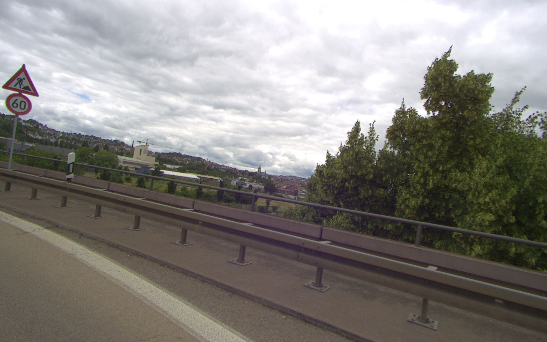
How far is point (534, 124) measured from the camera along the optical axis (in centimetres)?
736

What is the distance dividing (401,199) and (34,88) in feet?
35.2

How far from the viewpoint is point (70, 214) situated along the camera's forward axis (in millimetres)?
6798

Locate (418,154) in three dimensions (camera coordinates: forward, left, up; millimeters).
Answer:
(7672, -3707, 411)

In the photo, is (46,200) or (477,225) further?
(46,200)

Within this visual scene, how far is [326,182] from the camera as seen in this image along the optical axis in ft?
29.6

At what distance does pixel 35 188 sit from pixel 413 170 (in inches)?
375

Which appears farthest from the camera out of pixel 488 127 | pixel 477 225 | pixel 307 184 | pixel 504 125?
pixel 307 184

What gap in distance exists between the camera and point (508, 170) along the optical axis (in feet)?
24.3

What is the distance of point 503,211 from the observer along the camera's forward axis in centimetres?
594

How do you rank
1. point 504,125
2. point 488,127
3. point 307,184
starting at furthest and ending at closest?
1. point 307,184
2. point 504,125
3. point 488,127

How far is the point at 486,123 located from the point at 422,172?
77.5 inches

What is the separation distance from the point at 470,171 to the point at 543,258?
2.25 meters

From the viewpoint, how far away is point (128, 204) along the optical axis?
5.84m

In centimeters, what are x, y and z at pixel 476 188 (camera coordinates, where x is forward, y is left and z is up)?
(612, -418, -34)

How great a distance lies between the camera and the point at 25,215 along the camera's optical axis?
6.39 metres

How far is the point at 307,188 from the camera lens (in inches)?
901

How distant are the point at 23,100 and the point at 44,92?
36.3 inches

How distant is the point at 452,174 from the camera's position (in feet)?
22.9

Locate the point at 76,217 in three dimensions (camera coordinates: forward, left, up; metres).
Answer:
(6.50, 4.19, -0.96)

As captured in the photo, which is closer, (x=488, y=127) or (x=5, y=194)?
(x=488, y=127)

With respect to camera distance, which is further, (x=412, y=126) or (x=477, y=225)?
(x=412, y=126)

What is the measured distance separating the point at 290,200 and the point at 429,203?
12.7 feet
